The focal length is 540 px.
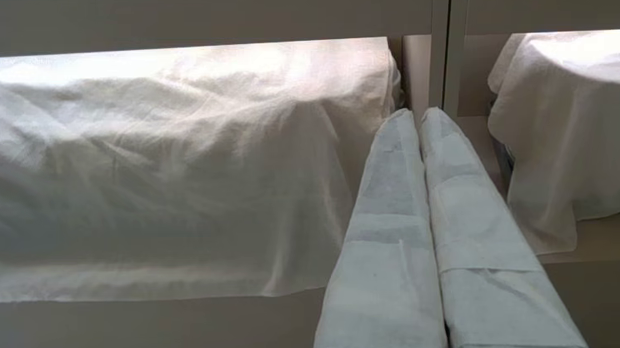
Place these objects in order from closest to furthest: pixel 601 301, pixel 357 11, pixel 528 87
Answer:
pixel 357 11 → pixel 528 87 → pixel 601 301

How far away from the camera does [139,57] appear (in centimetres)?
82.7

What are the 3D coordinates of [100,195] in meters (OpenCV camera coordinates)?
(-0.293, 0.029, 0.809)

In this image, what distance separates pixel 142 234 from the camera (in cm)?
82.2

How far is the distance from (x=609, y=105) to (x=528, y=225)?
0.213 meters

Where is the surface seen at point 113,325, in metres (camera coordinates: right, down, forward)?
(-0.304, 0.237, 0.899)

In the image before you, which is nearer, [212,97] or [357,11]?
[357,11]

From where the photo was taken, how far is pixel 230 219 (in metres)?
0.792

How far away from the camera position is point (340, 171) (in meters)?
0.744

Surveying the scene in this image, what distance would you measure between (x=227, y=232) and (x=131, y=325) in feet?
0.805

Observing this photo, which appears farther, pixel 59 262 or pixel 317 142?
pixel 59 262

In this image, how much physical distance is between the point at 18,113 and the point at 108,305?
0.306 m

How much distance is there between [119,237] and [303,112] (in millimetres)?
337

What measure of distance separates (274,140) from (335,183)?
101 mm

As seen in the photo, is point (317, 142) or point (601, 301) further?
point (601, 301)

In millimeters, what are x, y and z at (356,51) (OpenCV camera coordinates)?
(69, -180, 788)

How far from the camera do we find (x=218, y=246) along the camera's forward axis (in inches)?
31.82

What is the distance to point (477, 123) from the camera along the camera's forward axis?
3.007ft

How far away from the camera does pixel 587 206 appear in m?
0.765

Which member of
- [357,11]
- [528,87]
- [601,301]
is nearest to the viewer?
[357,11]

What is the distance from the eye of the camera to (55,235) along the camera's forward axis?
844 millimetres

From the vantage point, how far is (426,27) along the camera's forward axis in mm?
498

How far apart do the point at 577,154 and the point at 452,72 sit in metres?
0.299
